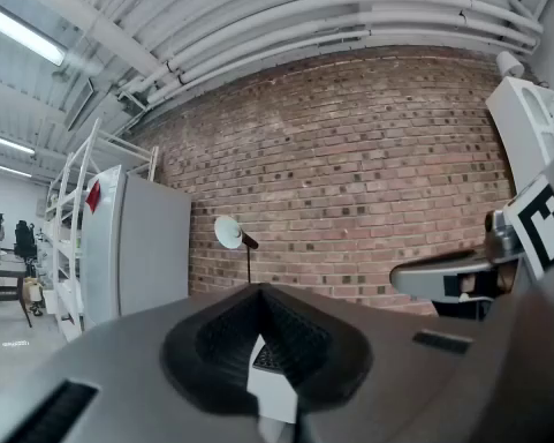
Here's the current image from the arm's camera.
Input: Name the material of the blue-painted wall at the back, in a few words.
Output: It's unpainted reddish-brown brick, not blue.
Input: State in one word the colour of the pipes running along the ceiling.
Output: White
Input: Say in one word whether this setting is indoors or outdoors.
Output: Indoors
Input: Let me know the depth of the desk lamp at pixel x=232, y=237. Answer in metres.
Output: About 0.742 meters.
